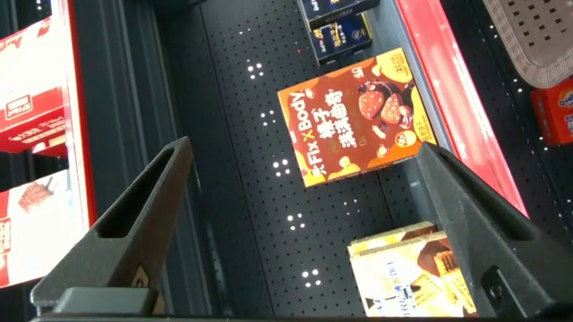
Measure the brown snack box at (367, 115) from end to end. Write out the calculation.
True size ≈ 17.2 cm
Edge pixels: (292, 143), (421, 96)
Size in the image = sqrt((421 - 292)^2 + (143 - 96)^2) = 137 px
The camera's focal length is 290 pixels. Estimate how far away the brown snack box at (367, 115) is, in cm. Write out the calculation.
Depth = focal length * true size / size in the image = 290 * 17.2 / 137 = 36.4 cm
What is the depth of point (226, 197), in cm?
63.6
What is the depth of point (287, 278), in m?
0.589
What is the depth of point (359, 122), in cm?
37.1
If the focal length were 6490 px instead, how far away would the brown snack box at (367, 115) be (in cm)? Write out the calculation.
Depth = focal length * true size / size in the image = 6490 * 17.2 / 137 = 814.8 cm
